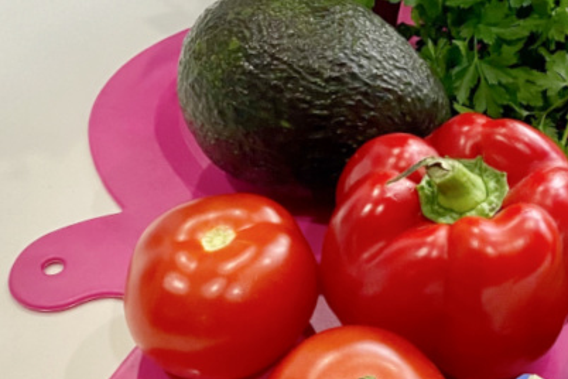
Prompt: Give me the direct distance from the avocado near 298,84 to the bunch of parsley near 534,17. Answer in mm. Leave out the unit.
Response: 103

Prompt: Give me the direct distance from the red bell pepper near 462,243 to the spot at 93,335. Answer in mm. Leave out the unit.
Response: 140

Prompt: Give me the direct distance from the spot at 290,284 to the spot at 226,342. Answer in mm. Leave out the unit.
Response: 28

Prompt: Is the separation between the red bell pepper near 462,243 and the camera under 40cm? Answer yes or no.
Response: no

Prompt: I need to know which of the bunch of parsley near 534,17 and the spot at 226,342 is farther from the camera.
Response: bunch of parsley near 534,17

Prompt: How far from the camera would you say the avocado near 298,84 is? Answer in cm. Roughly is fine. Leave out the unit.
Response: 67

